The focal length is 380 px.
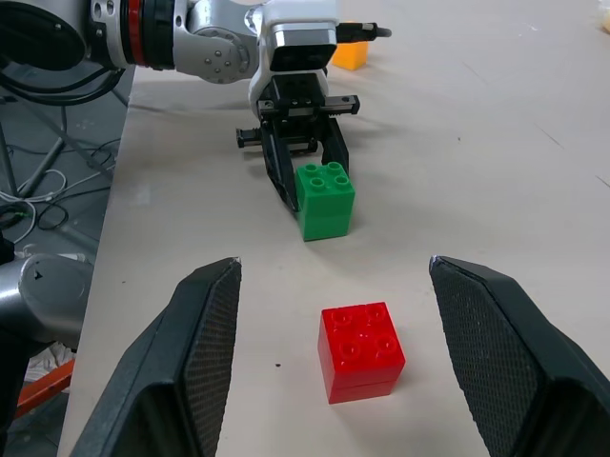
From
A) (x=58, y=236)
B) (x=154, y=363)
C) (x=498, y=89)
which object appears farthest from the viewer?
(x=58, y=236)

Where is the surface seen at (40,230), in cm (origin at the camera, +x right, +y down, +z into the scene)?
(-84.9, 0.6, 121.6)

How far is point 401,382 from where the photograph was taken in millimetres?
177

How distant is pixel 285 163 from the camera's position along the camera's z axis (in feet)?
0.837

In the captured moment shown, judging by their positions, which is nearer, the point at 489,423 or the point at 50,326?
the point at 489,423

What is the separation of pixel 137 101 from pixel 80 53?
0.086m

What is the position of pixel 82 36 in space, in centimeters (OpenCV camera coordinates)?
(-15.4, -13.6, 26.2)

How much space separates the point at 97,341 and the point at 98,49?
217 millimetres

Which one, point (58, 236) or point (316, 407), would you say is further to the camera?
point (58, 236)

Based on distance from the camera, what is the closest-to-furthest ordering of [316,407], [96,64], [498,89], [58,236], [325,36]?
[316,407], [325,36], [96,64], [498,89], [58,236]

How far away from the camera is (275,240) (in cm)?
23.9

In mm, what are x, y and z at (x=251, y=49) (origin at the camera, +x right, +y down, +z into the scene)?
(-39, -141, 294)

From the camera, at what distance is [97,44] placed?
276 mm

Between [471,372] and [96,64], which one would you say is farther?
[96,64]

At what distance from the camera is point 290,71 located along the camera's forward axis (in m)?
0.262

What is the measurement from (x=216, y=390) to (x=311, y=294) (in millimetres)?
137

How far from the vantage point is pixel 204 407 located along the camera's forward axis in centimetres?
6.8

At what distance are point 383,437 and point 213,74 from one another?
0.921 feet

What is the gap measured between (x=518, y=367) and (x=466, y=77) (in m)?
0.431

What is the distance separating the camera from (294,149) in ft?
0.985

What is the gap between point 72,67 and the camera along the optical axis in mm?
282

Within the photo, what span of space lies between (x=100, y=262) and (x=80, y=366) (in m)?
0.066

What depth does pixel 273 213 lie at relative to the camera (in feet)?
0.838
